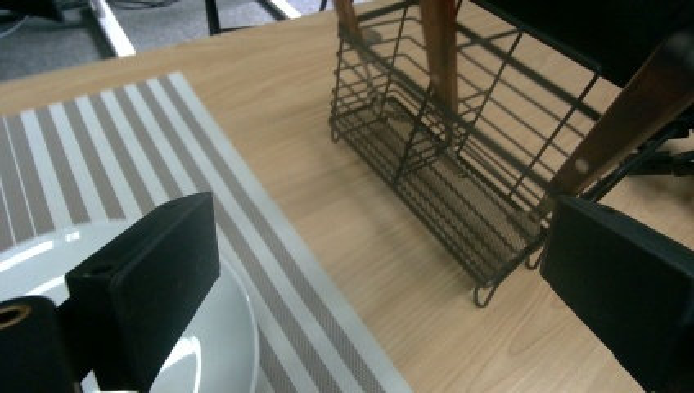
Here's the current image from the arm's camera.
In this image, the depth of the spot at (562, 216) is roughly 8.5 centimeters.
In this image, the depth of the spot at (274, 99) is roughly 38.7 centimeters.
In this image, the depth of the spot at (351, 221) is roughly 29.9 centimeters.
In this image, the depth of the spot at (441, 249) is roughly 29.2 centimeters.
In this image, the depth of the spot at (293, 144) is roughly 34.7 centimeters.
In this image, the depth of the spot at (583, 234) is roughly 7.8 centimeters.
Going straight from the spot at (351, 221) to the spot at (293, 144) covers 10.2 centimeters.
